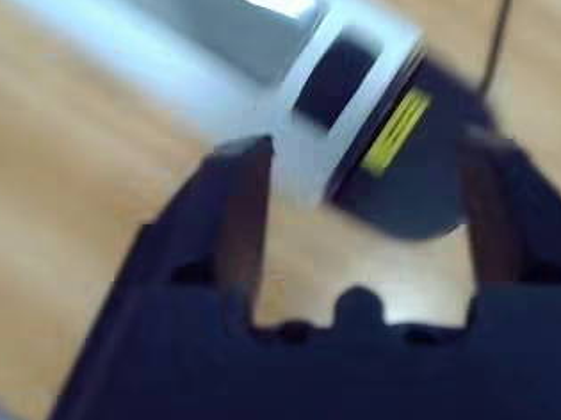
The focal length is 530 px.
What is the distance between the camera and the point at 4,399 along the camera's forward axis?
1.535 feet

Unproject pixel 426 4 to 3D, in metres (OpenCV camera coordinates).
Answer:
(0.128, -0.183, 0.445)

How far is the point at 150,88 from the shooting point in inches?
10.81

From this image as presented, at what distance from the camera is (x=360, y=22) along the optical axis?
0.233m

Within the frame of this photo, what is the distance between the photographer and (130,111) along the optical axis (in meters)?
0.464

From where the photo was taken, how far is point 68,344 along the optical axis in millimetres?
465

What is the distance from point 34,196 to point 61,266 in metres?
0.062

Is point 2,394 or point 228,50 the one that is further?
point 2,394

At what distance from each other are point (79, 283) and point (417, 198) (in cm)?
30.7

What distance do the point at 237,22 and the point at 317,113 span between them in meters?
0.054

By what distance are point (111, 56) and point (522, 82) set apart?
343 mm

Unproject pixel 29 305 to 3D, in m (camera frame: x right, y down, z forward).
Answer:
(-0.200, 0.075, 0.468)

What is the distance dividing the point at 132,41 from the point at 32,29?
0.274 metres

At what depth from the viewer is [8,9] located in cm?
47.3

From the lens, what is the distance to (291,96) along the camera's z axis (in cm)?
23.3

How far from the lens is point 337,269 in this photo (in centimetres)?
44.9

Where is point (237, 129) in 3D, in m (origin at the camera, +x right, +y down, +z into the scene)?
(-0.020, -0.039, 0.254)

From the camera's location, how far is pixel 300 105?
232mm
